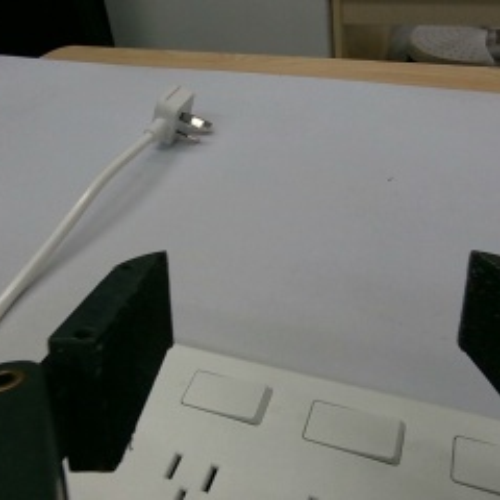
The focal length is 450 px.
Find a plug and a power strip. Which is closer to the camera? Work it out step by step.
Plug: pixel (178, 117), depth: about 31.7 cm
Power strip: pixel (336, 438), depth: about 13.8 cm
Depths: 13.8 < 31.7
Closer: power strip
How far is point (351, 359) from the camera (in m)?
0.186
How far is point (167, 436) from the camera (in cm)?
14.6
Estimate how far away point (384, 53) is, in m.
1.705
